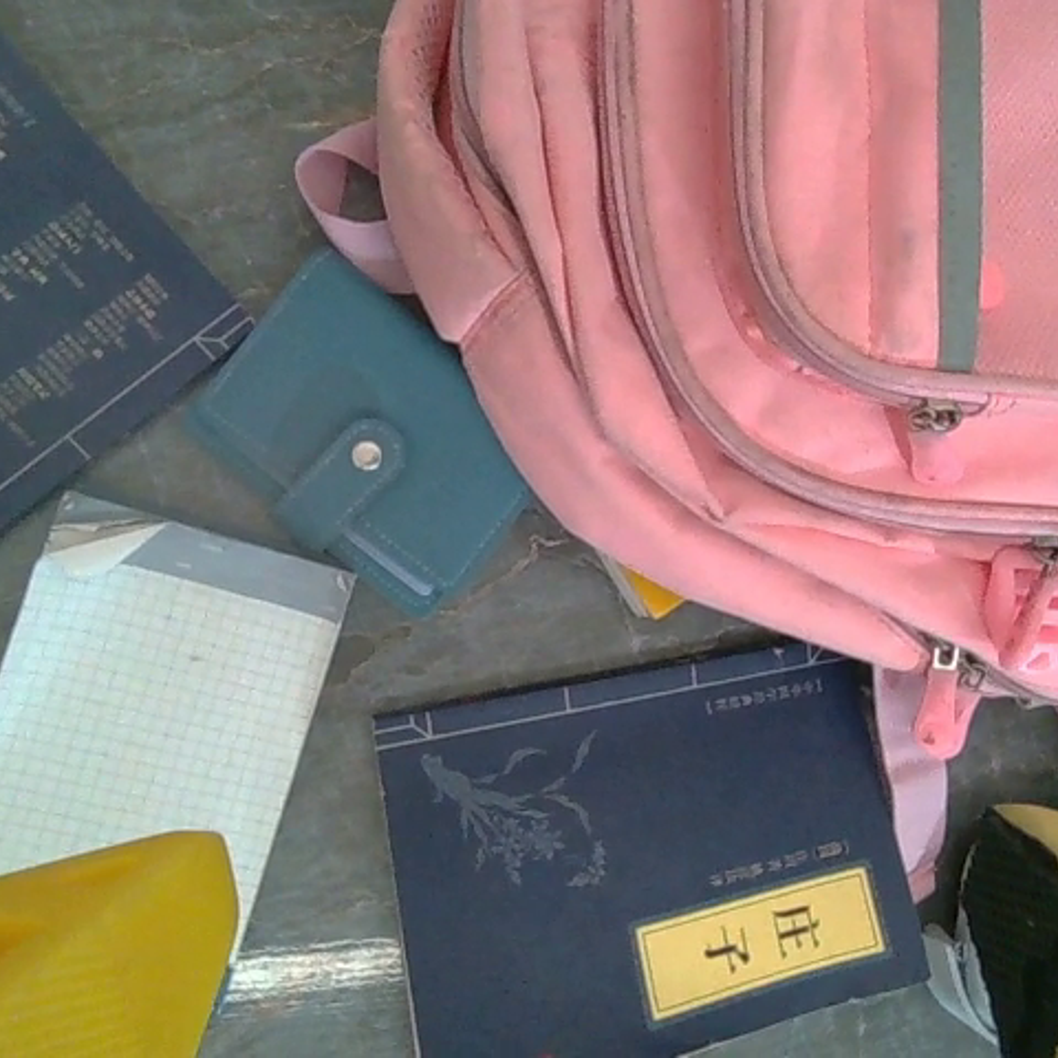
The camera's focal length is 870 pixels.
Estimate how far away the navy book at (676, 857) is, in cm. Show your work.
Real size ~ 18.6 cm
Endpoints: (399, 910), (891, 817)
Size in the image = sqrt((891 - 399)**2 + (910 - 817)**2) = 501 px
Depth = focal length * real size / size in the image = 870 * 18.6 / 501 = 32.3 cm
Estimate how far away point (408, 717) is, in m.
0.295
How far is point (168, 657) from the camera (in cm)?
26.6
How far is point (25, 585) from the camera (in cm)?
26.9
